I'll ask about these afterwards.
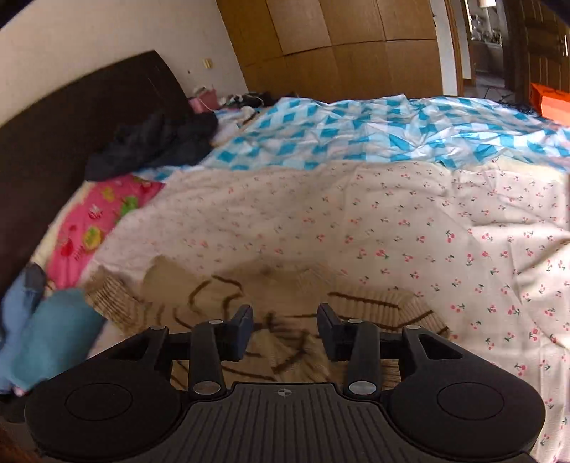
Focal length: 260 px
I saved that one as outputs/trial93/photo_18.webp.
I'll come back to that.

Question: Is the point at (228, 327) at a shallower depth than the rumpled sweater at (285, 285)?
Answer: yes

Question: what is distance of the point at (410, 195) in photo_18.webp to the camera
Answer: About 38.9 centimetres.

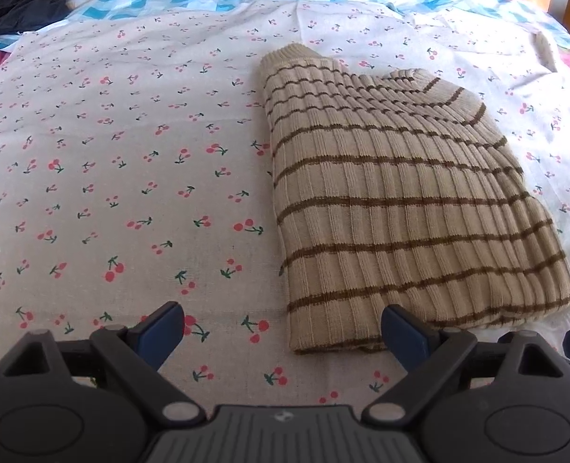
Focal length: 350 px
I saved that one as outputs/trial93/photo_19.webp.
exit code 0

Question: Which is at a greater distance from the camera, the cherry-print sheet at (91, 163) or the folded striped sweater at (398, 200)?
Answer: The cherry-print sheet is more distant.

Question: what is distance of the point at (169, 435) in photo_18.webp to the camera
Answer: 3.9 centimetres.

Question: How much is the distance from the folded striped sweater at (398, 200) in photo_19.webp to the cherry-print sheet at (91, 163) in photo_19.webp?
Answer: About 25.3 centimetres.

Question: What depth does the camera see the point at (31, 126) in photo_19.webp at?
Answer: I'd say 30.2 centimetres.

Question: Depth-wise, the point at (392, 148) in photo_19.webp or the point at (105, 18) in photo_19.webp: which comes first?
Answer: The point at (392, 148) in photo_19.webp is closer to the camera.

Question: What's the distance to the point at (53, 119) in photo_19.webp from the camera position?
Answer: Roughly 31.1 centimetres from the viewpoint.

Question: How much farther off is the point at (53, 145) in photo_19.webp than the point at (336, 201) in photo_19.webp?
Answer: The point at (53, 145) in photo_19.webp sits 9.3 centimetres further back.

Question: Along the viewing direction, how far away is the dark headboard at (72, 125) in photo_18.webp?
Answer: Its depth is about 73.9 centimetres.

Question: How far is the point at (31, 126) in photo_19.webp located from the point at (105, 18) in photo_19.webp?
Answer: I'd say 41.4 centimetres.

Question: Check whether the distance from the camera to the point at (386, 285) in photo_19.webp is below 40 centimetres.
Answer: yes

